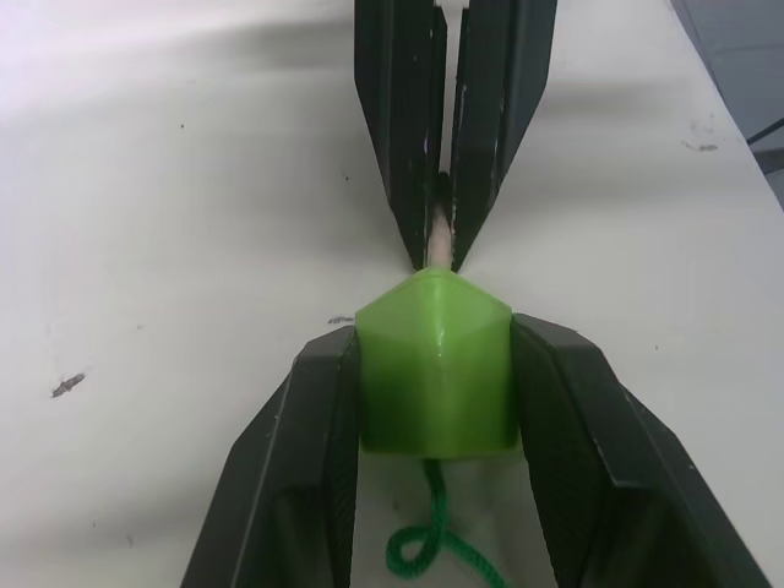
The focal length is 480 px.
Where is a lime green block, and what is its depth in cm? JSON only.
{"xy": [434, 336], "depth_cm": 8.1}
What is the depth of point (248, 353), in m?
0.102
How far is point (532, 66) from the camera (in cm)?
8.6
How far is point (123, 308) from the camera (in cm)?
10.9
